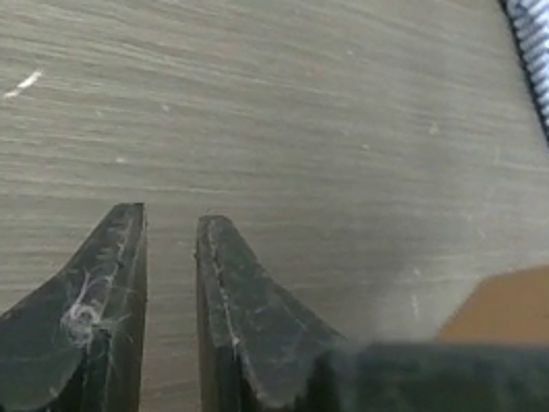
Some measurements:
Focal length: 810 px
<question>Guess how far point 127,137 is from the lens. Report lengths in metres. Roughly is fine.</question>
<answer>0.39</answer>
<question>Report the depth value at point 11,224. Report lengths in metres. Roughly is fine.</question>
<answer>0.34</answer>
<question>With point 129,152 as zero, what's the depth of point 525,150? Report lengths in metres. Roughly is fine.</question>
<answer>0.32</answer>
